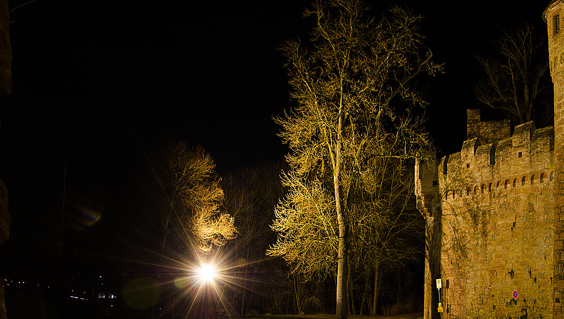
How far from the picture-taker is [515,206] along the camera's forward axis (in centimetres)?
1920

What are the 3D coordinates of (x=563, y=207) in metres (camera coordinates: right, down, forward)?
(7.64, 1.30, 14.58)

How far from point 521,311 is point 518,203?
3730 millimetres

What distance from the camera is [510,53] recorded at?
3205cm

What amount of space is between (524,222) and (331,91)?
8478 millimetres

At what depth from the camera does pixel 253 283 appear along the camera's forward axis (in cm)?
4024

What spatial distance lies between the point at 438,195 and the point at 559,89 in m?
10.3

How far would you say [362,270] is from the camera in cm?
3486

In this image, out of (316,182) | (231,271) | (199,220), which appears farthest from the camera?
(231,271)

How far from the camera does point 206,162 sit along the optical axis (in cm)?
3335

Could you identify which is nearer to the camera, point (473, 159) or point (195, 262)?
point (473, 159)

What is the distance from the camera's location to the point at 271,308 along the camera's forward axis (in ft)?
130

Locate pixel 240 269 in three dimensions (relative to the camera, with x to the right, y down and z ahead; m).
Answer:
(-2.94, 7.89, 40.38)

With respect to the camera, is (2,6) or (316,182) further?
(316,182)

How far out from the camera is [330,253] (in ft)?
71.4

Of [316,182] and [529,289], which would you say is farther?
[316,182]

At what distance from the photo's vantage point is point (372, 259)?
94.9ft

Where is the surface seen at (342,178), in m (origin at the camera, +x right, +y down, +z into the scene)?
(2.34, 0.75, 21.47)

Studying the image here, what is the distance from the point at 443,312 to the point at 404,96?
30.8 ft

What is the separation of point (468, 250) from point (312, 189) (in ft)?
22.3

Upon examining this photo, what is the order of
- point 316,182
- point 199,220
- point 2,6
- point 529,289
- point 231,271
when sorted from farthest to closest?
point 231,271
point 199,220
point 316,182
point 529,289
point 2,6

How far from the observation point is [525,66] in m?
31.4

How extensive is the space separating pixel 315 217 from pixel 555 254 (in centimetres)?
897
